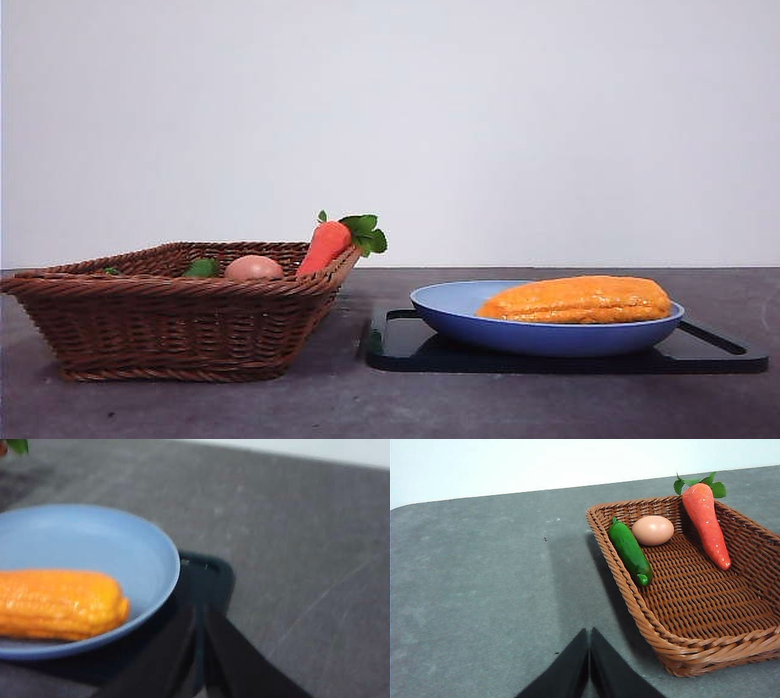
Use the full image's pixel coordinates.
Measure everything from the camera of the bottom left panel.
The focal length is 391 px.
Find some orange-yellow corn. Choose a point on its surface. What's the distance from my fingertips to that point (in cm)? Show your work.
Where the fingertips would meet: at (200, 614), depth ≈ 12.3 cm
Orange-yellow corn: at (23, 604), depth ≈ 25.4 cm
Ahead = object depth - fingertip depth = 25.4 - 12.3 = 13.1 cm
Right of the fingertips ≈ -11.3 cm
Down from the fingertips ≈ 2.5 cm
Distance = √(ahead² + right² + down²) = √(13.1² + (-11.3)² + 2.5²) = 17.5 cm
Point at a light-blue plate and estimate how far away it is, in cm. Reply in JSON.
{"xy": [87, 539], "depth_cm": 39.6}
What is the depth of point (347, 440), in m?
0.688
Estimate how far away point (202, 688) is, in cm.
26.1
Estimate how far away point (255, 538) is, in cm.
44.4
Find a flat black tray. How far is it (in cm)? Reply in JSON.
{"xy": [208, 578], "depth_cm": 36.5}
